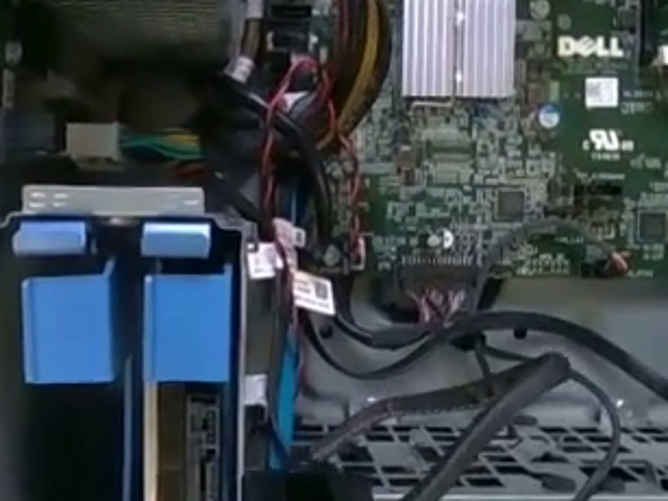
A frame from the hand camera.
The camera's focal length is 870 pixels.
What's the depth of the surface at column 505, row 190 in this frame in cm? Round it.
Around 35 cm
Find the distance between the surface at column 260, row 434 and the camera. Answer in cm. Round it.
Around 26 cm
I'm trying to figure out how much farther back the surface at column 386, row 297 is than the surface at column 375, row 11. Any idea in cm? Round it.
Around 8 cm
how far the surface at column 421, row 303 from the surface at column 656, row 90
Answer in cm. Round it.
Around 13 cm
